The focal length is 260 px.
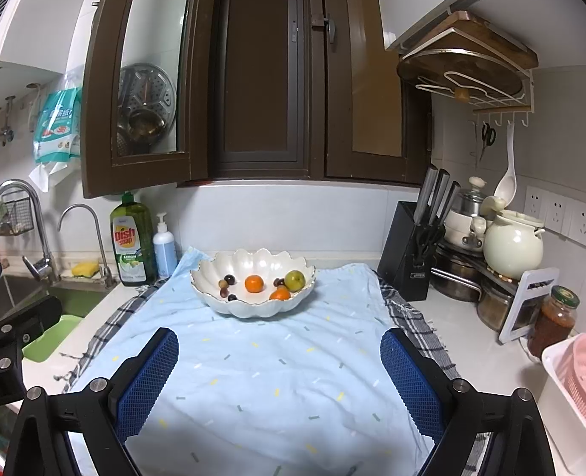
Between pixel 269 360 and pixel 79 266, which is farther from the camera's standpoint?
pixel 79 266

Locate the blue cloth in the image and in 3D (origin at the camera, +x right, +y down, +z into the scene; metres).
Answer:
[258,390], at (-0.048, 0.221, 0.333)

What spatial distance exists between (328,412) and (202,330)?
0.285 metres

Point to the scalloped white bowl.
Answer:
(262,306)

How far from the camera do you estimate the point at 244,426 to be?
0.267m

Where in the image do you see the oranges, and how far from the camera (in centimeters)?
(254, 283), 59.9 centimeters

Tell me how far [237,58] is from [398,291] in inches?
33.13

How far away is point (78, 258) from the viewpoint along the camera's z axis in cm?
68.2

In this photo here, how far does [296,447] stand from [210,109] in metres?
0.867

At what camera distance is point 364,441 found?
24.0 centimetres

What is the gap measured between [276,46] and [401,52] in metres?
0.392

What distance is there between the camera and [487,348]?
0.396m

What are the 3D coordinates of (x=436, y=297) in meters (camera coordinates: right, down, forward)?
(0.378, 0.151, 0.602)

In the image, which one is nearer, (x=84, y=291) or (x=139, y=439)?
(x=139, y=439)

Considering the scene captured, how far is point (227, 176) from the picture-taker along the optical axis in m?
0.754

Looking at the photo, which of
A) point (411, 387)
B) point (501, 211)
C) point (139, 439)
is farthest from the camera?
point (501, 211)

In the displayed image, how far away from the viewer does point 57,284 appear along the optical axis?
59.6 centimetres

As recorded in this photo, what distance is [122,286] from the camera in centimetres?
60.6

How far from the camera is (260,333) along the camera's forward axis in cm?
46.4

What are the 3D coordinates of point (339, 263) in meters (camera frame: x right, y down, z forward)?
(0.133, 0.073, 0.741)
